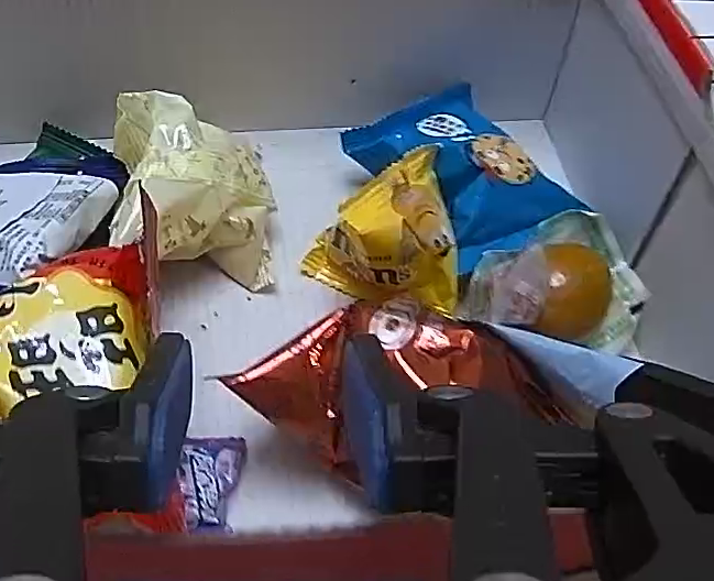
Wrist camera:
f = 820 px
Looking at this photo, what's the depth of the yellow-and-red packet located at (34, 348)? 20.2 centimetres.
how far is the open cardboard box located at (255, 18) from the blue cookie packet located at (481, 173) in real life Close to 10.3 centimetres.
What's the depth of the pale yellow packet located at (193, 194) in this frame? I'd estimate 26.8 centimetres.
Would the purple packet located at (210, 473) be farther from the viewpoint than the blue cookie packet located at (481, 173)? no
Does the open cardboard box located at (255, 18) appear deeper in the image than the red foil packet located at (465, 353)? yes
Which is farther from the spot the photo was taken from, the spot at (29, 11) or the spot at (24, 242)? I think the spot at (29, 11).
How far from the camera would you say the spot at (202, 419) is? The spot at (202, 419) sits about 26.4 centimetres away.
From where the camera stands, is the spot at (349, 228) or the spot at (142, 479) closer? It's the spot at (142, 479).
